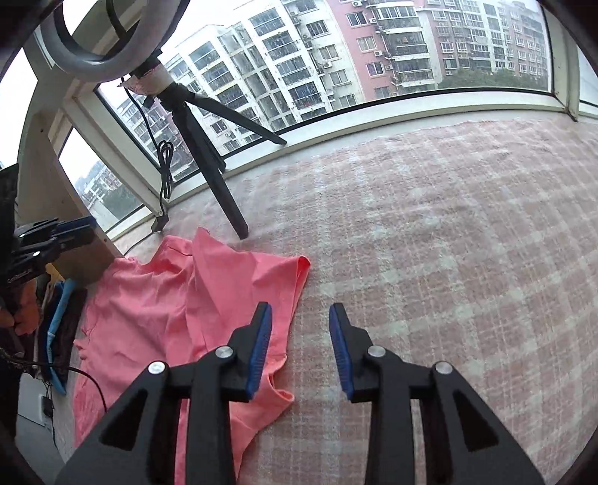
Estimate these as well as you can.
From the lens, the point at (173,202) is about 39.3 cm away.
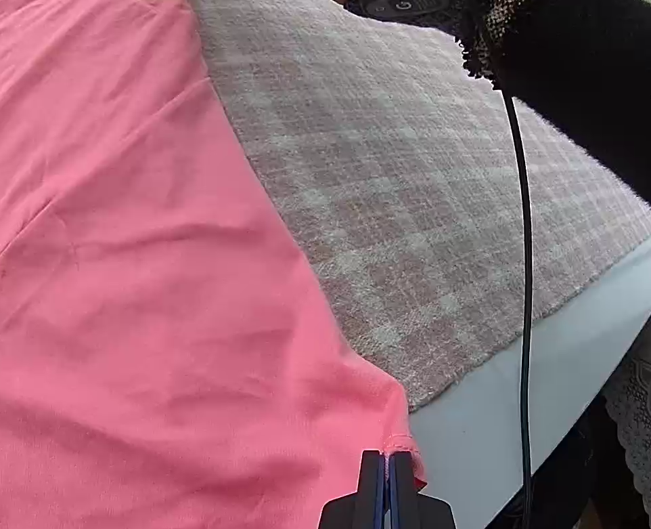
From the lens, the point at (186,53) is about 22.2 cm away.
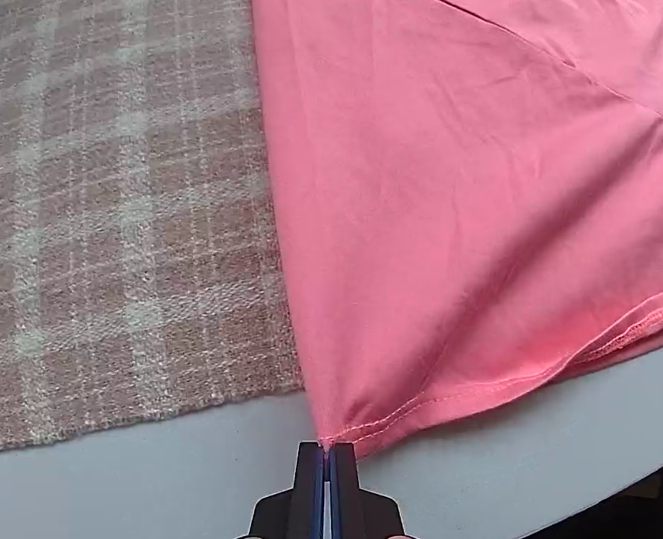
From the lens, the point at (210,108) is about 22.6 cm away.
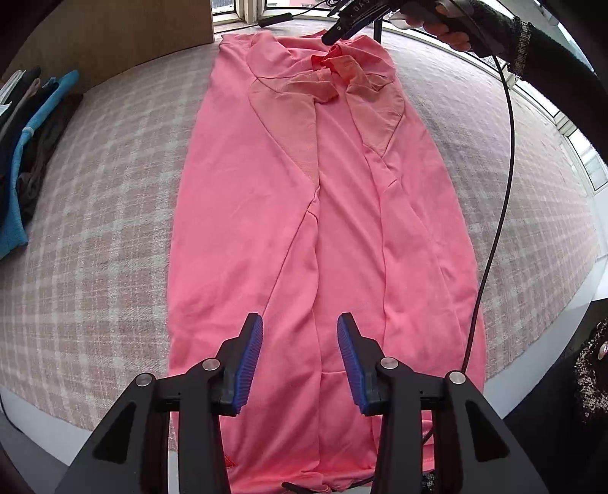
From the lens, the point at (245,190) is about 16.6 cm away.
